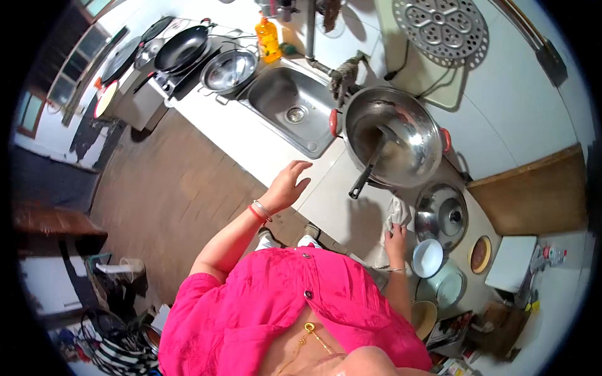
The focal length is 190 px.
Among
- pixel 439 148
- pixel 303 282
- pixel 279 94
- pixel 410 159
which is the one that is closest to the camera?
pixel 303 282

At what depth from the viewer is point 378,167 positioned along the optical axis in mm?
625

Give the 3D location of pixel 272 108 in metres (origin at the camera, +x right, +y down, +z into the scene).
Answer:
(-0.167, -0.389, 0.867)

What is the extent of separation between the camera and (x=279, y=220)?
1406mm

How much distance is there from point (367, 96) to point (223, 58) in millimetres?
678

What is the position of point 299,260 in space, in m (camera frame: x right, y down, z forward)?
(-0.012, 0.120, 0.312)

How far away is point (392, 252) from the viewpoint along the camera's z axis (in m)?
0.539

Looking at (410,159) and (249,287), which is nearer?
(249,287)

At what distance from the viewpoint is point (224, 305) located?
0.674 ft

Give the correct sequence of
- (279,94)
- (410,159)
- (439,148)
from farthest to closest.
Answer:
(279,94)
(410,159)
(439,148)

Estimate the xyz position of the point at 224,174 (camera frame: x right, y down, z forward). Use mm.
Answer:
(-641, -113, 1402)

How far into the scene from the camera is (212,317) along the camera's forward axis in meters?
0.183

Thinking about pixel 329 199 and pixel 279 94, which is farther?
pixel 279 94

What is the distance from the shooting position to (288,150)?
0.742 metres

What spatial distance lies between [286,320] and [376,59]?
778mm

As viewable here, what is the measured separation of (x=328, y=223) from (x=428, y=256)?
1.406 feet

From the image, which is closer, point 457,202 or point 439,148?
point 439,148

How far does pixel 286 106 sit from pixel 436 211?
0.839 m

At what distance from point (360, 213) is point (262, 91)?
69.6 cm

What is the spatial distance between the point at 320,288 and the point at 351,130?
51.8cm

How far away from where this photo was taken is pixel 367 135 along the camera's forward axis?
0.610 metres

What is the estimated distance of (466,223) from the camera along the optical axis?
2.167 ft

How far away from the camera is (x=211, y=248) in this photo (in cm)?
35.8
